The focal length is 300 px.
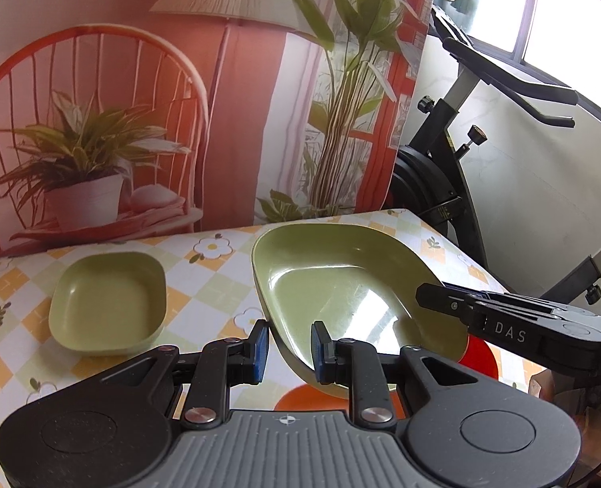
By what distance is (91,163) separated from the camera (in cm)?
38.0

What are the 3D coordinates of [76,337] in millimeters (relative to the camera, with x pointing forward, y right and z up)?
(255, -252, -104)

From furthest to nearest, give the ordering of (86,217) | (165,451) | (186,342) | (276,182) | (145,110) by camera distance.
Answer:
(276,182)
(86,217)
(145,110)
(186,342)
(165,451)

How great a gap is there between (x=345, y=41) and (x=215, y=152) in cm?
34.1

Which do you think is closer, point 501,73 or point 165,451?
point 165,451

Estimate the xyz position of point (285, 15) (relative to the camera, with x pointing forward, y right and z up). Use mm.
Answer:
(389, -21, 381)

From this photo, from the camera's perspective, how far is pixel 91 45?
253 mm

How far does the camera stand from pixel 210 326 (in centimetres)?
33.3

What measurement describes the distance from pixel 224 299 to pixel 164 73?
340 millimetres

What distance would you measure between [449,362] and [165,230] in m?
0.556

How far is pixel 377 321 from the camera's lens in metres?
0.205

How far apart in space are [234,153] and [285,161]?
0.118 metres

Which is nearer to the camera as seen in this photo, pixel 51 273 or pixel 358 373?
pixel 358 373

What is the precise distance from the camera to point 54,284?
12.14 inches

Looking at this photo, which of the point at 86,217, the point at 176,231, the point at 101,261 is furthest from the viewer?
the point at 176,231

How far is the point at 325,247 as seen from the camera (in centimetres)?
23.4

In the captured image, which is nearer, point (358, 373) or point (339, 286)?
point (358, 373)

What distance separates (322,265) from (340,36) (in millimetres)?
493

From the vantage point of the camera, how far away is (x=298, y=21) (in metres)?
0.411

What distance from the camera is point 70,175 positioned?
14.39 inches

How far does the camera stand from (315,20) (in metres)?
0.426

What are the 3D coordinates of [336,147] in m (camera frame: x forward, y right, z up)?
(0.658, 0.084, 0.220)

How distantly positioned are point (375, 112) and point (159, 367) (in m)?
0.705
